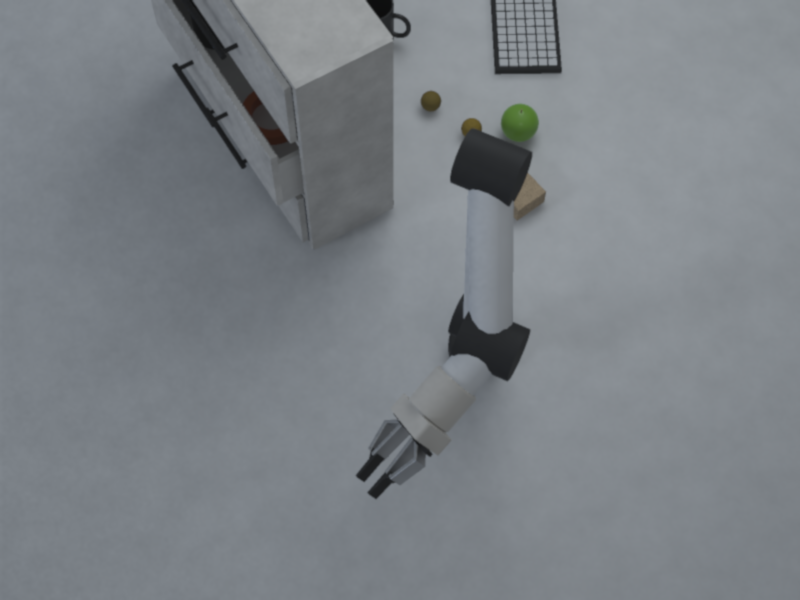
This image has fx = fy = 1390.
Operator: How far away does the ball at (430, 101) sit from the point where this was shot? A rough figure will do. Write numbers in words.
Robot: two hundred sixty-three centimetres
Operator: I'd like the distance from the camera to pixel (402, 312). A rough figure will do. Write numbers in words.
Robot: two hundred forty-seven centimetres
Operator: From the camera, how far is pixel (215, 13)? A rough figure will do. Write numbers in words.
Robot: two hundred twenty-five centimetres
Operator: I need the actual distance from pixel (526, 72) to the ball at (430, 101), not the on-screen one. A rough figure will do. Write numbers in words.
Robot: twenty-one centimetres
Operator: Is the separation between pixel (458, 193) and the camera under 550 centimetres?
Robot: yes
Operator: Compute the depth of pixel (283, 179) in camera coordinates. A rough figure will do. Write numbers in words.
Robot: two hundred thirty centimetres
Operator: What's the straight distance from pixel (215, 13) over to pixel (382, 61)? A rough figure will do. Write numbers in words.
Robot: thirty-one centimetres
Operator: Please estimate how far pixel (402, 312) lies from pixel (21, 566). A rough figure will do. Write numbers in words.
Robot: seventy-seven centimetres
